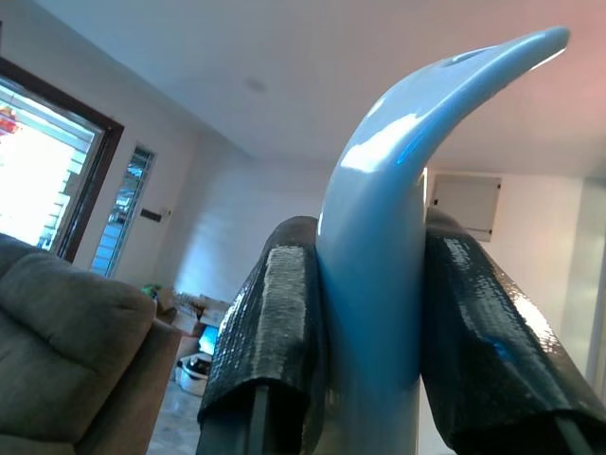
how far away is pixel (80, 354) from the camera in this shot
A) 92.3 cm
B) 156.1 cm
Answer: A)
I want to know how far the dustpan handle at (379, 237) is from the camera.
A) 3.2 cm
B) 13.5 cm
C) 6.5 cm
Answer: C)
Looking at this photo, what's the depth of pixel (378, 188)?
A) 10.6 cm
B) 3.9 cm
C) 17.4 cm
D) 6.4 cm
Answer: D)
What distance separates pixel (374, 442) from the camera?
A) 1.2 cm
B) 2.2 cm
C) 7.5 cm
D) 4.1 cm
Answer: C)
